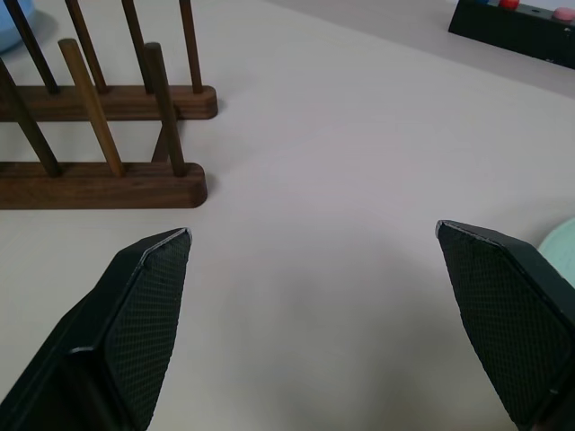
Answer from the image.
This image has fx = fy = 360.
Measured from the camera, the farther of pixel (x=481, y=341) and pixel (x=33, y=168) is pixel (x=33, y=168).
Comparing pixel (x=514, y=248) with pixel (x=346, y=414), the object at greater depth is pixel (x=346, y=414).
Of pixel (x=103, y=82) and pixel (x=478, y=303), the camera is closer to pixel (x=478, y=303).
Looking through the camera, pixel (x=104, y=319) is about 2.3 inches away.
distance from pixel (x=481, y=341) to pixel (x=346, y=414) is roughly 3.2 inches
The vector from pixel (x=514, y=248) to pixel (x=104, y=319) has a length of 3.1 inches.
